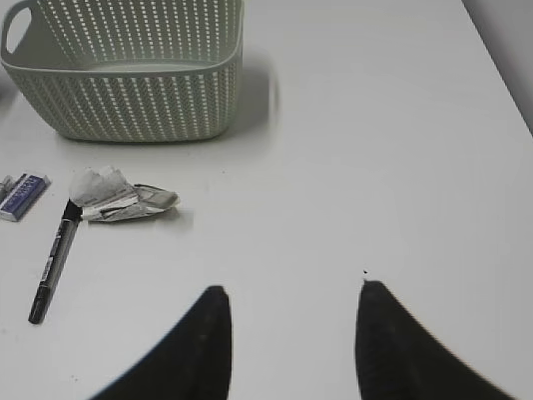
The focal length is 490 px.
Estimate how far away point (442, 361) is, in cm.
8.4
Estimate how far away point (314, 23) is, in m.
0.60
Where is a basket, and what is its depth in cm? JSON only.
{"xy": [127, 89], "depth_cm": 40.5}
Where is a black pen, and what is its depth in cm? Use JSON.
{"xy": [72, 216], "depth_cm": 40.7}
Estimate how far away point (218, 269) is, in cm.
38.3
